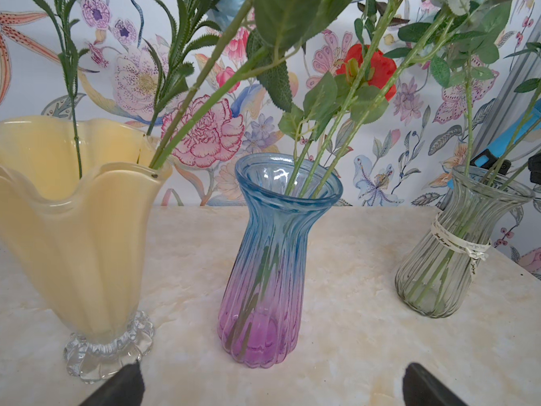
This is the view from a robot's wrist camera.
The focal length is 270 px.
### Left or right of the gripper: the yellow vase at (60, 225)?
Measured against the claw, the yellow vase at (60, 225) lies left.

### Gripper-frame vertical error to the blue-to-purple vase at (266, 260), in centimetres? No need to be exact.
In the gripper's own frame, the vertical correction needed to align with the blue-to-purple vase at (266, 260) is 6 cm down.

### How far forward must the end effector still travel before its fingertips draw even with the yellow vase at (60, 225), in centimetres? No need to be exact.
The approach depth from the fingertips to the yellow vase at (60, 225) is about 9 cm.

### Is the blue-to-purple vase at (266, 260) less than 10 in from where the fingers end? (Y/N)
Y

